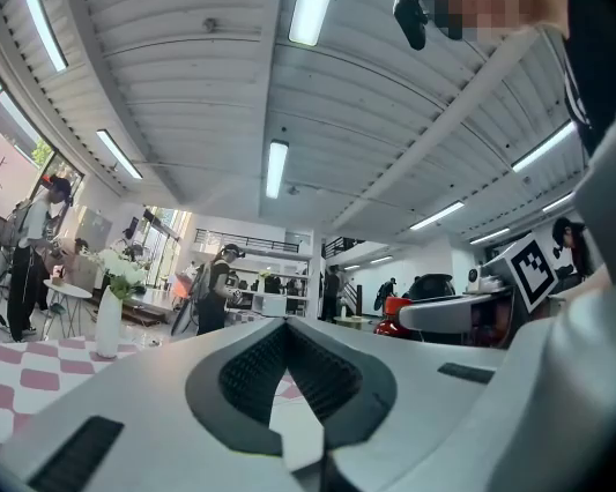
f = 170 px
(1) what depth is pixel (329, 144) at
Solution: 2.09 metres
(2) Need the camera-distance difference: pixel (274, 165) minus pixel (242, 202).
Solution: -1.66 metres
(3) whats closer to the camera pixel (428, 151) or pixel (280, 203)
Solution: Pixel (428, 151)
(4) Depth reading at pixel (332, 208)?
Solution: 3.74 metres
